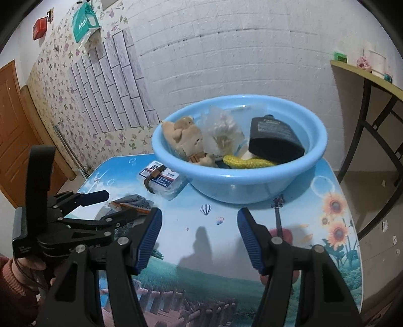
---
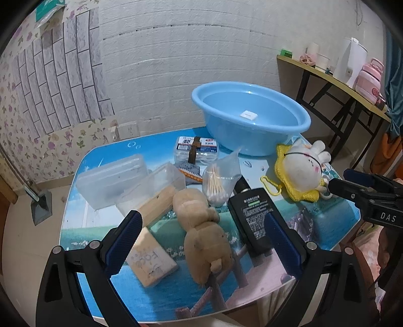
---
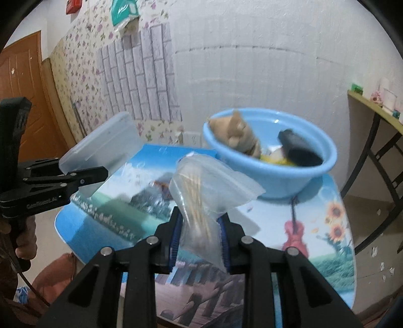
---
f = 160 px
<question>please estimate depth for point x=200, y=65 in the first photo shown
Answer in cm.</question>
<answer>54.8 cm</answer>
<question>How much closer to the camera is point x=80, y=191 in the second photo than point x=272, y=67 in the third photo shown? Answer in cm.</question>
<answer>34.3 cm</answer>
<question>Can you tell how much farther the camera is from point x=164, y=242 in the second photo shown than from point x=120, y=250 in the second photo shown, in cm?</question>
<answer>11.2 cm</answer>
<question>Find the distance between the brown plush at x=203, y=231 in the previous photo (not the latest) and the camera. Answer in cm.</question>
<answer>15.1 cm</answer>
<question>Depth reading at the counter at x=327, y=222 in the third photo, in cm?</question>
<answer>18.2 cm</answer>
